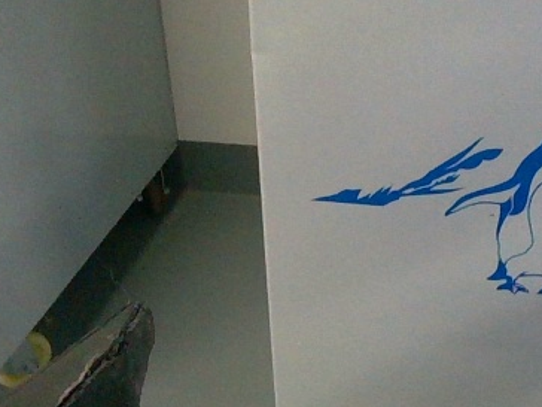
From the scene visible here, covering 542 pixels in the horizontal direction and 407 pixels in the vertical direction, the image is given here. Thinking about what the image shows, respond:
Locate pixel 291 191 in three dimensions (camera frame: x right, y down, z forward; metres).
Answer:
(0.014, -0.008, 0.387)

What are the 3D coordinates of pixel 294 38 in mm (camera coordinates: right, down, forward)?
(13, -93, 333)

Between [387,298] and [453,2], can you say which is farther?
[387,298]

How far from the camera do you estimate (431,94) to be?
32.6 centimetres

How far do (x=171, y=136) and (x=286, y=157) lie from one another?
72.6 centimetres

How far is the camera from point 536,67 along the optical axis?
302 millimetres

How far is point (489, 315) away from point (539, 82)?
0.551ft

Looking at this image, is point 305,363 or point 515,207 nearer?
point 515,207

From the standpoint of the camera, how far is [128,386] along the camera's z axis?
92 mm

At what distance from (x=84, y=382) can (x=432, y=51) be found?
280mm

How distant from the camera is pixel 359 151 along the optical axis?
14.06 inches

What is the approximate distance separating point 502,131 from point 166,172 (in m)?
0.81

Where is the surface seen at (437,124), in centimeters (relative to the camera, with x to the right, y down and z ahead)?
(9.5, -4.5, 33.4)

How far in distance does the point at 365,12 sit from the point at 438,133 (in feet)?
0.26

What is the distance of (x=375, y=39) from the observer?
32.0 centimetres

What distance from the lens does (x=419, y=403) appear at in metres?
0.46

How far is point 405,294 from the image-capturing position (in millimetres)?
405

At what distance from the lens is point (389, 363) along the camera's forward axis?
0.44 metres

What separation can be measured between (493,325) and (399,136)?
0.16m

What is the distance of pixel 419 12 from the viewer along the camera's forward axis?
1.004 ft
